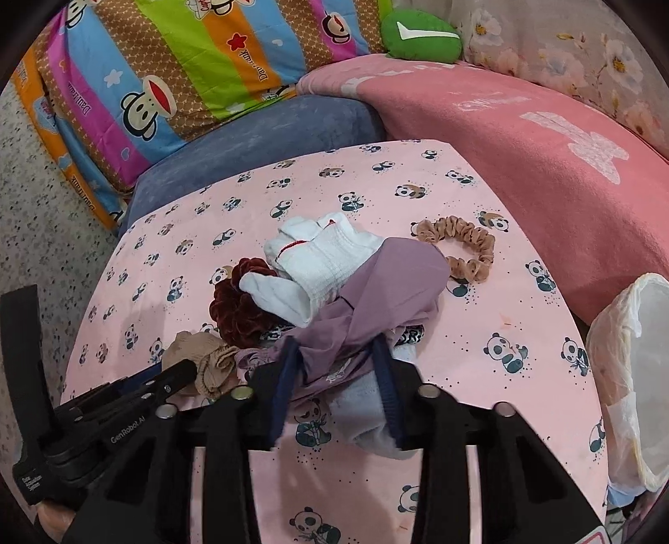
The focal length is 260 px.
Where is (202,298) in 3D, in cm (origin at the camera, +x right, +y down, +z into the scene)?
(-13.9, 1.7, 24.4)

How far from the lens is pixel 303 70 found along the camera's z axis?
0.729m

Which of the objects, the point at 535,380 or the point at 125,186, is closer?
the point at 535,380

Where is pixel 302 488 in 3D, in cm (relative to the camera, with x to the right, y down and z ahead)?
(-2.2, 13.6, 12.9)

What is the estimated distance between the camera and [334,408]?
4.96 inches

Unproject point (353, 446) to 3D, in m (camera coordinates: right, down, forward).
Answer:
(0.011, 0.105, 0.142)

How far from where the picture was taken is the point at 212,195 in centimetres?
38.3

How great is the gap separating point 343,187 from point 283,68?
2.549 feet

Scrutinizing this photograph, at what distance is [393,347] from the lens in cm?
13.3

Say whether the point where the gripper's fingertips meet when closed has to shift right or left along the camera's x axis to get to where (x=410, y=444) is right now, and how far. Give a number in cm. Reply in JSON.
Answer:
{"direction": "right", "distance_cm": 2.1}

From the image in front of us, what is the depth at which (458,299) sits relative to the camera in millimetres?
189

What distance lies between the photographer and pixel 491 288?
0.614 ft

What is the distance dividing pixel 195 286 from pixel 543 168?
0.486 m

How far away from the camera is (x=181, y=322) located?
0.232m

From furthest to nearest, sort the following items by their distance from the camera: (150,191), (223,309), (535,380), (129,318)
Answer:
(150,191) → (129,318) → (223,309) → (535,380)

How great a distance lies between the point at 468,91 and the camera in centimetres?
39.7

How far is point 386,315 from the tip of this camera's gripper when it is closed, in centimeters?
3.2

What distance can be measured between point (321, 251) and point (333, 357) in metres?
0.090

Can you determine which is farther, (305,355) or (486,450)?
(305,355)

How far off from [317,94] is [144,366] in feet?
2.991

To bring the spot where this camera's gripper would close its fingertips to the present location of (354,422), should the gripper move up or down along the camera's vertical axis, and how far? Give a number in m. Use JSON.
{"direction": "down", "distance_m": 0.034}

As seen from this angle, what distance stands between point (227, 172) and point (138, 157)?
1.513ft

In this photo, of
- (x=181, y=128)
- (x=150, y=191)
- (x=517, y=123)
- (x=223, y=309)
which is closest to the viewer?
(x=223, y=309)

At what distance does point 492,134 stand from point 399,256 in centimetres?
34.9

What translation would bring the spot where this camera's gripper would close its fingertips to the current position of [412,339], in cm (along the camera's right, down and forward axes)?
(4.2, -0.4, 0.9)

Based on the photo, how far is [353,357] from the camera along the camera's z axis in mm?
118

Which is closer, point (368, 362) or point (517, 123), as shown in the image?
point (368, 362)
